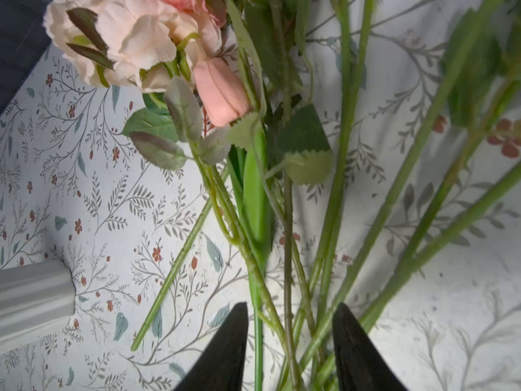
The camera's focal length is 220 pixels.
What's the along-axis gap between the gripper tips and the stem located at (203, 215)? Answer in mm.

90 mm from the fingertips.

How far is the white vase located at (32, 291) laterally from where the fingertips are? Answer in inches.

From here, 10.9 in left.

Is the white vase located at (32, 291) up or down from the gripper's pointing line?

The gripper should go down.

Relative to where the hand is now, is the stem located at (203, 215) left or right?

It's left for the stem located at (203, 215).

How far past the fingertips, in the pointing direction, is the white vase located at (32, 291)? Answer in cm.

Roughly 10.6 cm ahead of the tips.

